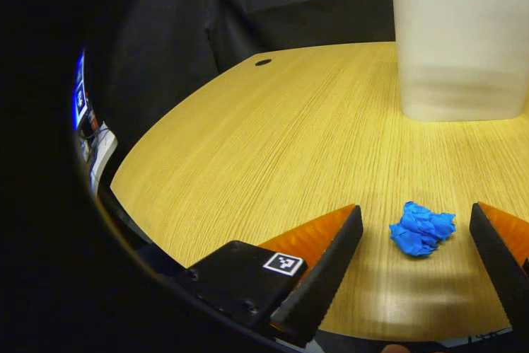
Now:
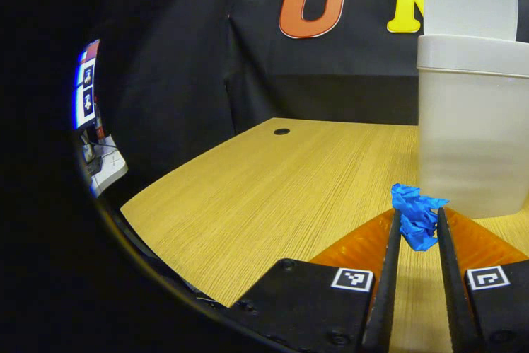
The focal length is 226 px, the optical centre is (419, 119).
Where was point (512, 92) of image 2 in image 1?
out of view
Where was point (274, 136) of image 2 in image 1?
[255, 68]
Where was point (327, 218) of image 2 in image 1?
[300, 129]
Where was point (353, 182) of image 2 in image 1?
[331, 93]
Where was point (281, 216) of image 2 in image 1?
[252, 135]
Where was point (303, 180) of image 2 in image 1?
[279, 98]
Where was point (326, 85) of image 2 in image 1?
[306, 14]
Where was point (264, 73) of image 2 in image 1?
[244, 14]
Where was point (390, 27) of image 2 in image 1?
out of view
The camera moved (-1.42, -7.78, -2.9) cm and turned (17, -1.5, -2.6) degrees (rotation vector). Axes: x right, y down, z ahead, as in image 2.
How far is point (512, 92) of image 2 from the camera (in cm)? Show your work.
Same point in image 1: out of view, so can't triangulate
Estimated depth ≈ 23.4 cm
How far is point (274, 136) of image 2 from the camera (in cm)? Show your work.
Same point in image 1: (255, 68)
Lens distortion: too large to triangulate
Estimated depth ≈ 53.2 cm
